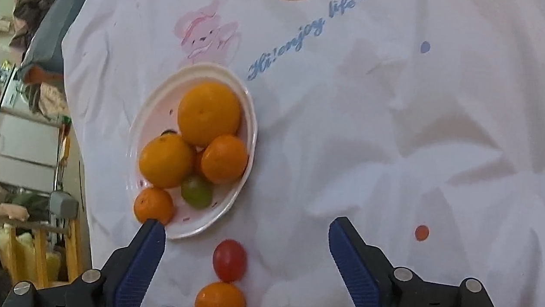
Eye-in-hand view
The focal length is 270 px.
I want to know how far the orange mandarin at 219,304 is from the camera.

Roughly 19.4 centimeters.

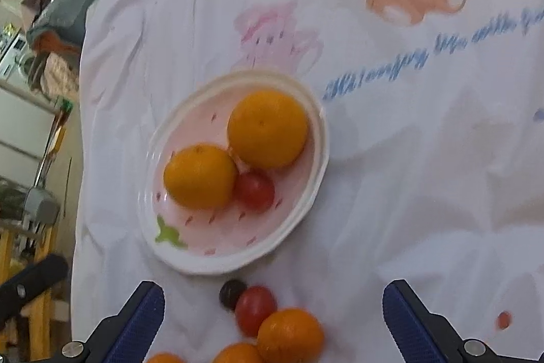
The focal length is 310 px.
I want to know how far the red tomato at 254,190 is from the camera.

Roughly 24.3 centimeters.

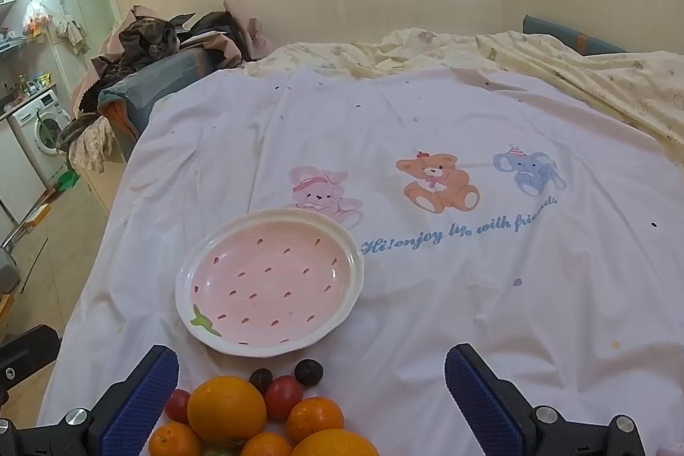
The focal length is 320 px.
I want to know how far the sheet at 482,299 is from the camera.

Roughly 28.3 centimeters.

